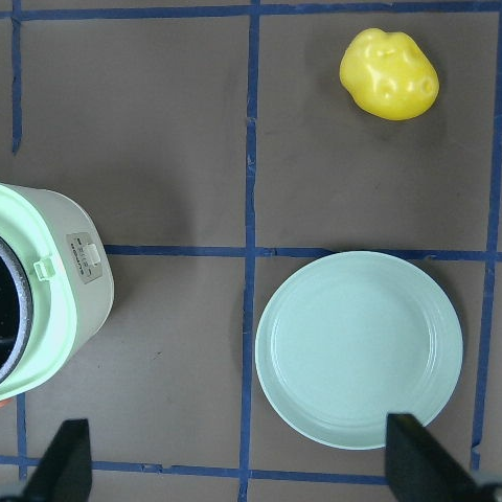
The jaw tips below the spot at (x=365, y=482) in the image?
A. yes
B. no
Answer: B. no
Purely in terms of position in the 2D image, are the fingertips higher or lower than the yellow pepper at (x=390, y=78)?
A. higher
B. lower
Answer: B. lower
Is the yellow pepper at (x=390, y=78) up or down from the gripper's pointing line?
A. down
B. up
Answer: B. up
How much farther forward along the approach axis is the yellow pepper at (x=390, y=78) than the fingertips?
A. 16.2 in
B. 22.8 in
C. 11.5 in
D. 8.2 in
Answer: C. 11.5 in
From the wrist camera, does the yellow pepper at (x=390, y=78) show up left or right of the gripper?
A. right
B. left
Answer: A. right
